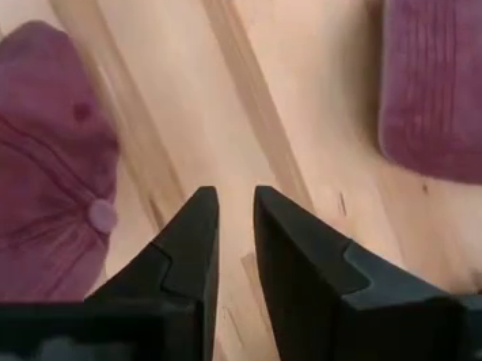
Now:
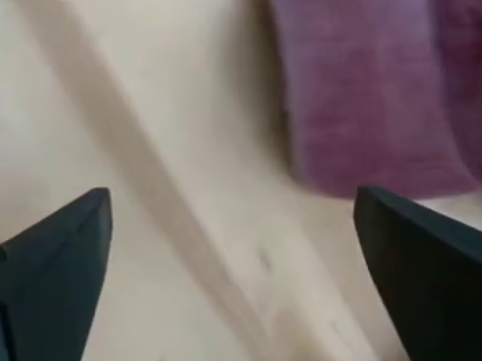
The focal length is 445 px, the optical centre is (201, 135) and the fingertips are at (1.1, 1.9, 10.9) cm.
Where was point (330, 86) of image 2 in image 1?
[413, 87]
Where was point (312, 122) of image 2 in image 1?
[393, 112]
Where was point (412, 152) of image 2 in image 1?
[478, 148]
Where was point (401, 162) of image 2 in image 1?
[466, 153]
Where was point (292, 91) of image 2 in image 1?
[383, 86]
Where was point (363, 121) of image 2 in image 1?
[436, 117]
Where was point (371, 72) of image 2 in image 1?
[450, 80]
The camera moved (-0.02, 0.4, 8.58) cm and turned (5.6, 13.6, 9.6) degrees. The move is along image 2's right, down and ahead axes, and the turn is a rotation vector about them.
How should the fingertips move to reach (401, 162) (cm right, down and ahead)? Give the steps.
In image 1: (466, 153)
Lens distortion: small
With the camera's turn undone = (466, 153) rotated by (-5.6, -13.6, -9.6) degrees = (342, 161)
Shift in x = 342 - 401 = -59 px
Pixels from centre = 342 - 201 = 141 px
Depth = (focal length * move right - pixels from centre * move ahead) / shift = (445 * (-0.02) - 141 * 8.58) / (-59) = (-8.9 - 1209.78) / (-59) = -1218.68 / (-59) = 20.7 cm
Right of the camera = (x - centre x) * depth / focal length = (401 - 201) * 20.7 / 445 = 9.3 cm
Down from the camera = (y - centre y) * depth / focal length = (162 - 135) * 20.7 / 445 = 1.3 cm
From the fingertips = (right, down, depth) - fingertips = (9.3, 1.3, 20.7) - (1.1, 1.9, 10.9) = (8.2, -0.6, 9.8) cm
Would closing now pinch that exact spot? no
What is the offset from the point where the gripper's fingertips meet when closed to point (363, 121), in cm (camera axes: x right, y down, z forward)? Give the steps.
In image 1: (436, 117)
Lens distortion: small
With the camera's turn undone = (436, 117) rotated by (-5.6, -13.6, -9.6) degrees = (312, 133)
Shift in x = 312 - 363 = -51 px
Pixels from centre = 312 - 201 = 111 px
Depth = (focal length * move right - pixels from centre * move ahead) / shift = (445 * (-0.02) - 111 * 8.58) / (-51) = (-8.9 - 952.38) / (-51) = -961.28 / (-51) = 18.8 cm
Right of the camera = (x - centre x) * depth / focal length = (363 - 201) * 18.8 / 445 = 6.8 cm
Down from the camera = (y - centre y) * depth / focal length = (121 - 135) * 18.8 / 445 = -0.6 cm
From the fingertips = (right, down, depth) - fingertips = (6.8, -0.6, 18.8) - (1.1, 1.9, 10.9) = (5.7, -2.5, 7.9) cm
Would closing now pinch that exact spot? no
